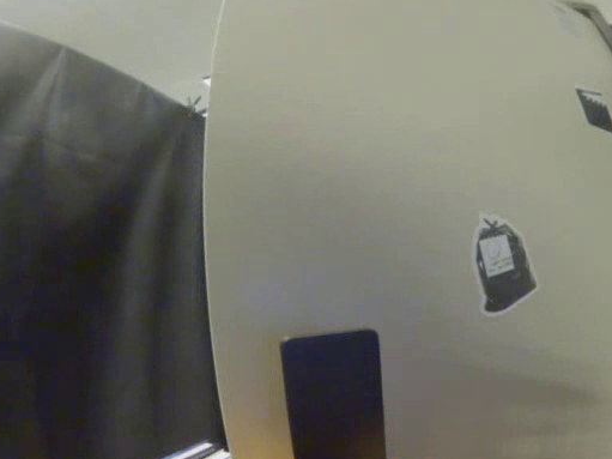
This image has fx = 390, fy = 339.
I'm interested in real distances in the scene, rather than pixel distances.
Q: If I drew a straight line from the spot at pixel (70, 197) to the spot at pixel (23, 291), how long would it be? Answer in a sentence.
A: I'd say 10.4 inches.
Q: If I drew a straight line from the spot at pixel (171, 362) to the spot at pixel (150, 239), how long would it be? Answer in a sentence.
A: I'd say 13.9 inches.
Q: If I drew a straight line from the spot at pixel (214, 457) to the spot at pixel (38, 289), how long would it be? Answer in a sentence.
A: I'd say 20.3 inches.
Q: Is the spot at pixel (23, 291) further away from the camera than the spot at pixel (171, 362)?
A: No.
